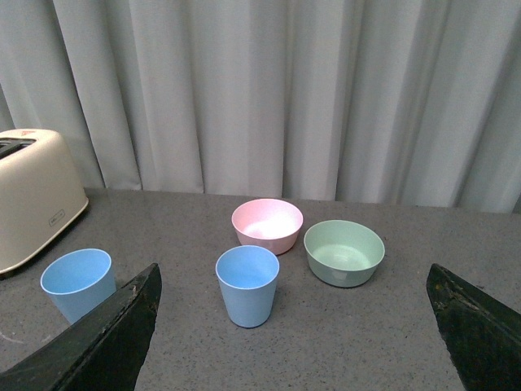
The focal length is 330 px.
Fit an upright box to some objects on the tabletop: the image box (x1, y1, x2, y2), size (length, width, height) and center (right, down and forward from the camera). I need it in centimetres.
1. blue plastic cup: [216, 245, 279, 328]; [7.6, 7.5, 8.3]; [-1.7, 12.0, 41.3] cm

